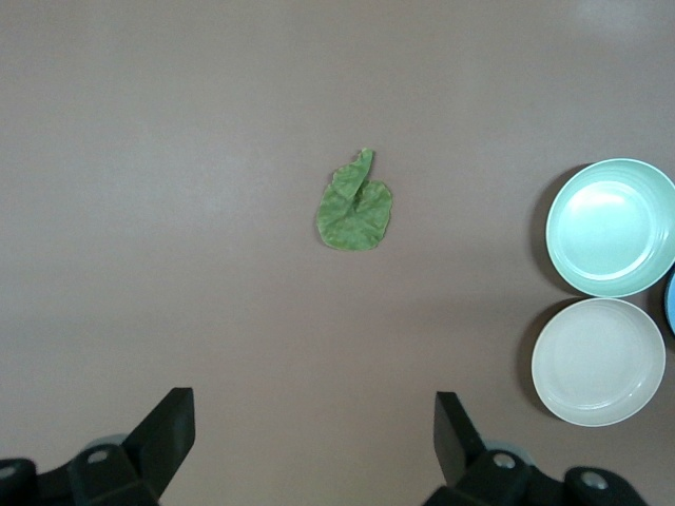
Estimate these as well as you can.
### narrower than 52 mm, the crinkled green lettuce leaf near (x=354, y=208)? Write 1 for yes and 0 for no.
0

